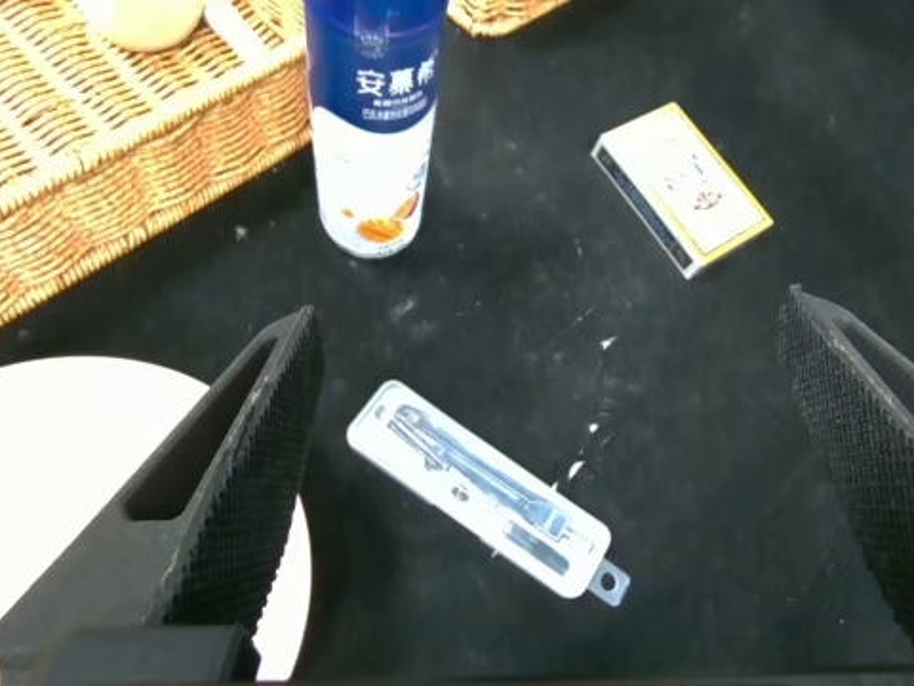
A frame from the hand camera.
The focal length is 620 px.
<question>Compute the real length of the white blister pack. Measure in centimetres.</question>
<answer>14.4</answer>
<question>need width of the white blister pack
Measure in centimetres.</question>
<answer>3.6</answer>
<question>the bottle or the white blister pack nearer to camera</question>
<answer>bottle</answer>
